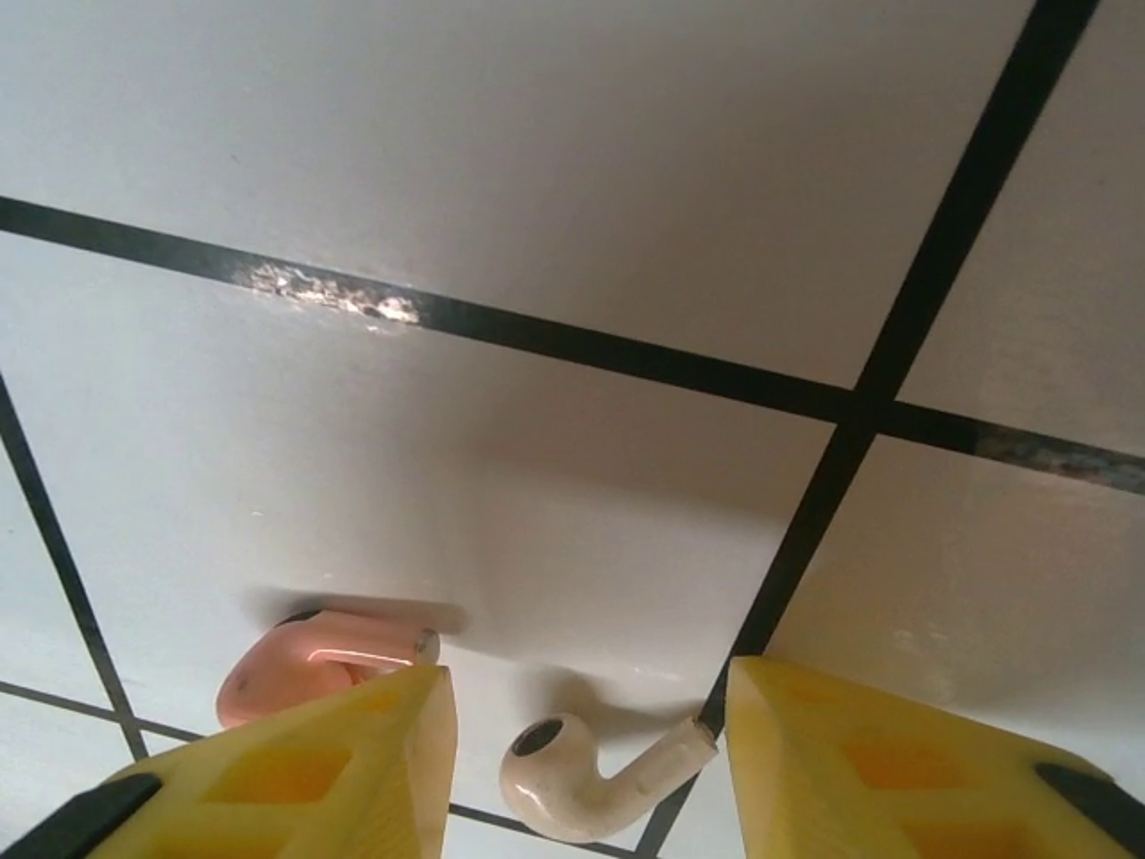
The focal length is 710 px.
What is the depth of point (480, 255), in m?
0.066
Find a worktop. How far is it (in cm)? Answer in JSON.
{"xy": [537, 179], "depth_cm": 6.1}
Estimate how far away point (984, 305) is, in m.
0.060
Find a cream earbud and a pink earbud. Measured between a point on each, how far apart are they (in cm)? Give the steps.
Cream earbud: at (591, 782), depth ≈ 9.9 cm
Pink earbud: at (322, 659), depth ≈ 9.8 cm
Difference in the image plane ≈ 4.1 cm
Depth difference = 9.9 - 9.8 = 0.1 cm
Distance = √(difference in the image plane² + depth difference²) = √(4.1² + 0.1²) = 4.1 cm
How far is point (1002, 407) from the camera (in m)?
0.065
